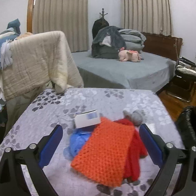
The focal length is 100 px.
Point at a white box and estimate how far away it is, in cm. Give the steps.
Location: (87, 118)
Edge pixels: (74, 122), (100, 116)
Apparent size = √((100 - 74)² + (122 - 116)²) = 27 px
Real size ≈ 5.6 cm
Distance = focal length × real size / apparent size = 100 × 5.6 / 27 = 20.7 cm
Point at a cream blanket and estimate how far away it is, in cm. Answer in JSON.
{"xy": [35, 63], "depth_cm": 38.6}
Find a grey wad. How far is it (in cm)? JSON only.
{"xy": [134, 116], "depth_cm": 26.0}
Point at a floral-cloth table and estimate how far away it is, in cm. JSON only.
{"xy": [109, 98], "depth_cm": 40.8}
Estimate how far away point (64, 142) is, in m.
0.232
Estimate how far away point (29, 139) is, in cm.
22.2
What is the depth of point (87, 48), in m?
2.578
